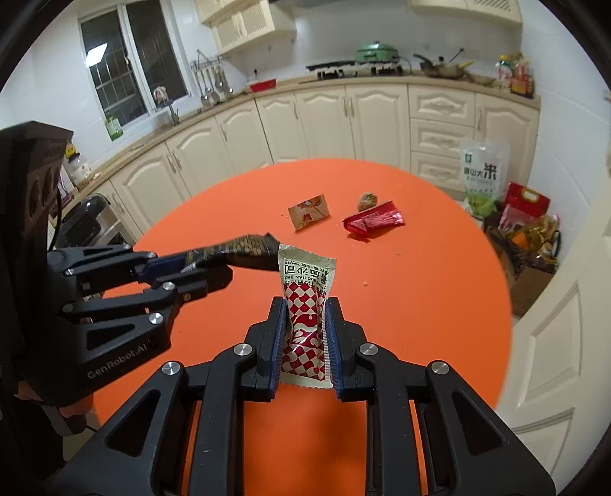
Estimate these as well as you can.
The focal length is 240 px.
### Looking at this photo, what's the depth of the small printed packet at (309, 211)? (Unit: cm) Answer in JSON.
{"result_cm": 29.6}

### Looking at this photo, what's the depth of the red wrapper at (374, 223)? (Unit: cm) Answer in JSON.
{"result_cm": 26.0}

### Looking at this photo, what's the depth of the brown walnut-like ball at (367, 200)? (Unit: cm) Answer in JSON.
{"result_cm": 28.1}

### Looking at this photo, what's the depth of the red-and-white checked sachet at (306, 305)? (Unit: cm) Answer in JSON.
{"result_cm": 11.9}

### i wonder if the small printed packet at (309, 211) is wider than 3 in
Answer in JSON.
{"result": false}

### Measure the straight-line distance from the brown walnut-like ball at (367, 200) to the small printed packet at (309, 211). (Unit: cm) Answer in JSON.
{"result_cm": 7.4}

